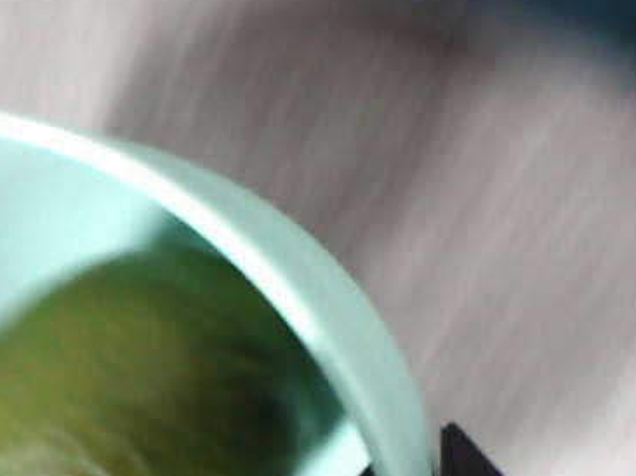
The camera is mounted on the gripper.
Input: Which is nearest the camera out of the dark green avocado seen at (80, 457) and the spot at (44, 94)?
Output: Between the dark green avocado seen at (80, 457) and the spot at (44, 94), the one closer to the camera is the dark green avocado seen at (80, 457).
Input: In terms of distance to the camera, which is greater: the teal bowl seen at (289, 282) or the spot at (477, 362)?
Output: Of the two, the teal bowl seen at (289, 282) and the spot at (477, 362), the farther is the spot at (477, 362).
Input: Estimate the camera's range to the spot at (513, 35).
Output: Measured from the camera, the spot at (513, 35) is 5.5 inches away.
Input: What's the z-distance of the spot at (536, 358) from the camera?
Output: In camera coordinates, the spot at (536, 358) has a depth of 6.0 inches.
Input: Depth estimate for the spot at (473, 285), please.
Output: The distance from the camera to the spot at (473, 285) is 6.0 inches.
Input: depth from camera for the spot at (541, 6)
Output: The spot at (541, 6) sits 5.3 inches from the camera.
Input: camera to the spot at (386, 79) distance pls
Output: The spot at (386, 79) sits 5.9 inches from the camera.
